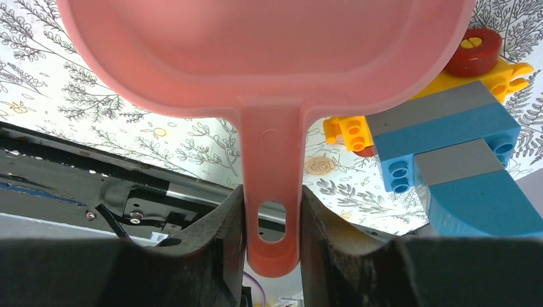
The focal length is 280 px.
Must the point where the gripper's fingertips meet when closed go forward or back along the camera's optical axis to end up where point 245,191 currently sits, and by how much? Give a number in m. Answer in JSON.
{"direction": "back", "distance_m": 0.025}

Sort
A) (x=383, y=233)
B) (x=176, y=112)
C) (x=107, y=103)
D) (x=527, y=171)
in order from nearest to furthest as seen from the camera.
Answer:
(x=176, y=112) → (x=107, y=103) → (x=527, y=171) → (x=383, y=233)

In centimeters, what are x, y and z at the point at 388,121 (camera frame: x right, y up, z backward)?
(6.6, 2.1, -16.0)

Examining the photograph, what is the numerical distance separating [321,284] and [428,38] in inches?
3.95

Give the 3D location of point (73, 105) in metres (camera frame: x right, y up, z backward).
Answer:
(-0.142, 0.037, -0.194)

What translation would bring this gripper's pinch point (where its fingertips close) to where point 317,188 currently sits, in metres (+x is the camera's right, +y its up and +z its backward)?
(0.045, -0.015, -0.132)

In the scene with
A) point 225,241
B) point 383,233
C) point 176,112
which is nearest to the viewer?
point 225,241

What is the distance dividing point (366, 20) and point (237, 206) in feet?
0.32

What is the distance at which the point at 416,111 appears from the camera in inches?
6.13

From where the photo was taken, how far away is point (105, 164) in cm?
25.0

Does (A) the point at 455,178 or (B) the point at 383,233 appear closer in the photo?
(A) the point at 455,178

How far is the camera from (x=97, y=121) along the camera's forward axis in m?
0.21

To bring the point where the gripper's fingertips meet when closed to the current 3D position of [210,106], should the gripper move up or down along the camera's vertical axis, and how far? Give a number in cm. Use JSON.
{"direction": "up", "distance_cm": 3.8}

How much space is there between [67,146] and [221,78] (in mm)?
185

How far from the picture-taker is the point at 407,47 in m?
0.12

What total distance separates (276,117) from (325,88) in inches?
1.05

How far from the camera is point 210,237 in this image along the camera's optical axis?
3.04 inches

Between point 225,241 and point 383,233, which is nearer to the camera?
point 225,241

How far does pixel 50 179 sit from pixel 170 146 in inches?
5.13

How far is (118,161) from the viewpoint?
24.7 centimetres

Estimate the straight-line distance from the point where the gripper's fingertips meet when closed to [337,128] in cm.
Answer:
7.0

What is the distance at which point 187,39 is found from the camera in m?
0.12

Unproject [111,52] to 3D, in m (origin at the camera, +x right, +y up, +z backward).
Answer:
(-0.061, 0.039, -0.103)

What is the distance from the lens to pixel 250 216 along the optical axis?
0.416ft

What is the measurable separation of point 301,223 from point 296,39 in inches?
3.12

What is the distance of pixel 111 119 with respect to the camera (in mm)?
205
